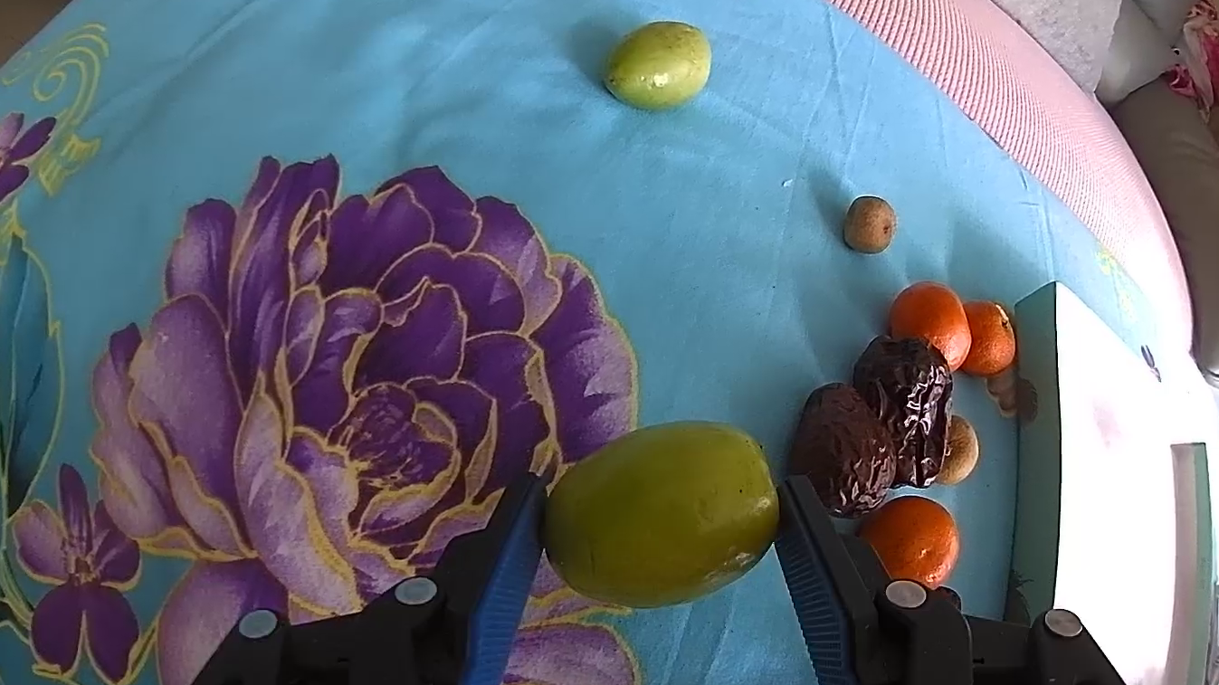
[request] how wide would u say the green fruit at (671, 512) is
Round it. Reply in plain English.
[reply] Approximately 5 centimetres.
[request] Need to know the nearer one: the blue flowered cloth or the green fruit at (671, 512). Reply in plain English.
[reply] Closer: the green fruit
